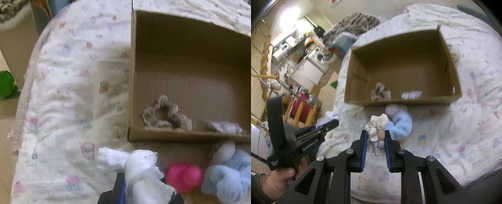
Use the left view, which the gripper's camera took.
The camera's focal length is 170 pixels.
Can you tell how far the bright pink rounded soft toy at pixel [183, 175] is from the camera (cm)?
It's 19.0 cm away.
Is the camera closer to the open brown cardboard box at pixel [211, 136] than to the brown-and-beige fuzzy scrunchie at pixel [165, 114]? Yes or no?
Yes
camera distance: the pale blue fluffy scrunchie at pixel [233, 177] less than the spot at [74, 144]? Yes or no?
Yes
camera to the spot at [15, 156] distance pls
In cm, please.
About 28.4 cm from the camera.
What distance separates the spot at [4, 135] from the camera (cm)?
Approximately 79.9 cm.
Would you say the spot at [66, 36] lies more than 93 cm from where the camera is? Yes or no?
No
